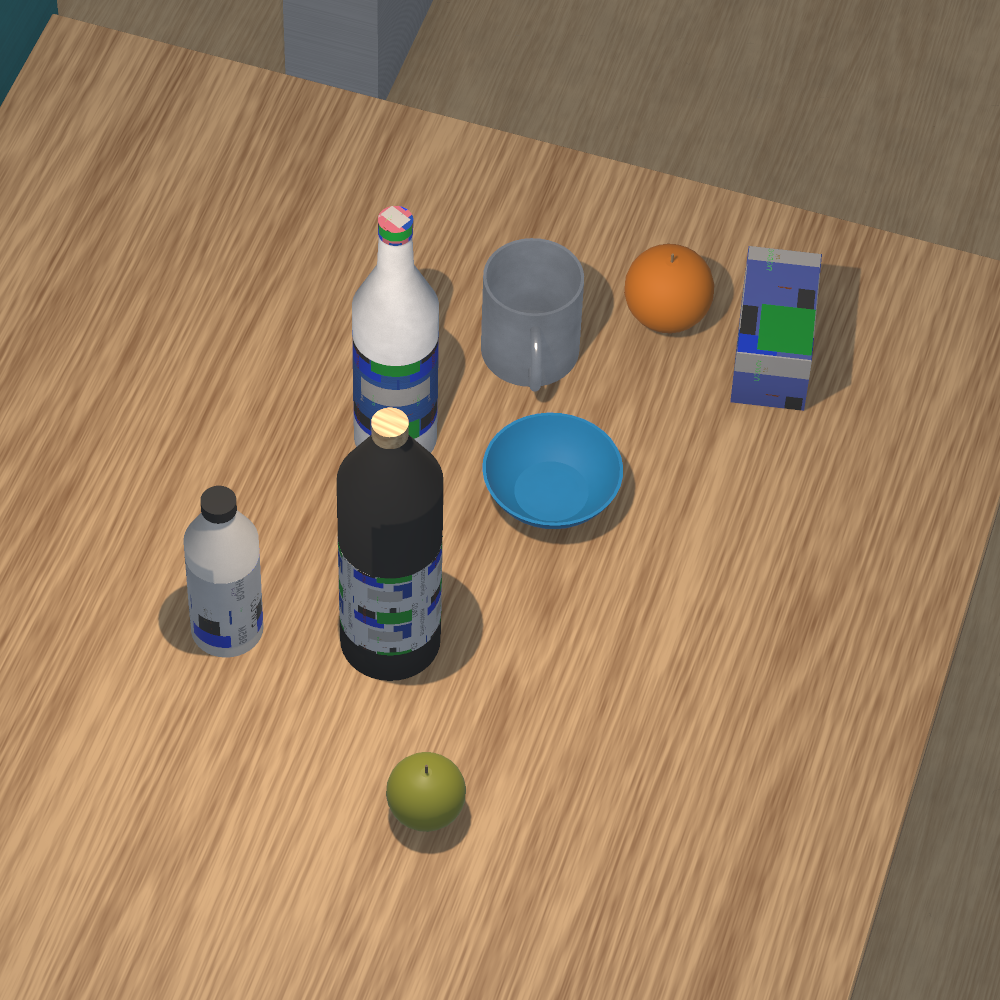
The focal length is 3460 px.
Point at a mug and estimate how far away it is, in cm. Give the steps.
Position in the image: (531, 312)
Edge pixels: (529, 386), (535, 238)
Size in the image = √((535 − 529)² + (386 − 238)²) = 148 px
Physical size ≈ 13.6 cm
Distance from the camera = focal length × physical size / size in the image = 3460 × 13.6 / 148 = 317.9 cm
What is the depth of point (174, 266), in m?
3.271
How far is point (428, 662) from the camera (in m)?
3.006
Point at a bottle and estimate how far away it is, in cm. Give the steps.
Position in the image: (223, 576)
Edge pixels: (186, 574), (259, 569)
Size in the image = √((259 − 186)² + (574 − 569)²) = 73 px
Physical size ≈ 6.2 cm
Distance from the camera = focal length × physical size / size in the image = 3460 × 6.2 / 73 = 293.9 cm
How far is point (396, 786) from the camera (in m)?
2.877
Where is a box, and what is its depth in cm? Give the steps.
Position in the image: (776, 328)
Edge pixels: (768, 406), (785, 250)
Size in the image = √((785 − 768)² + (406 − 250)²) = 157 px
Physical size ≈ 14.7 cm
Distance from the camera = focal length × physical size / size in the image = 3460 × 14.7 / 157 = 324.0 cm
